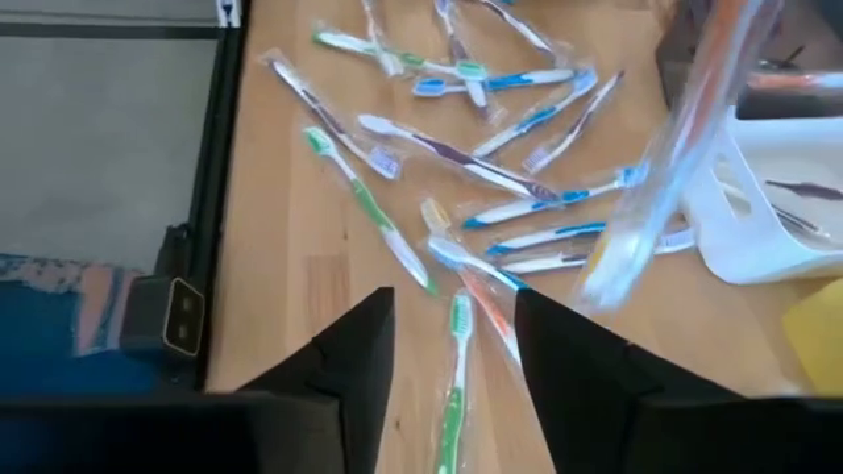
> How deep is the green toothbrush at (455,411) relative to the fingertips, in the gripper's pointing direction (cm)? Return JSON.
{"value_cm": 13.5}
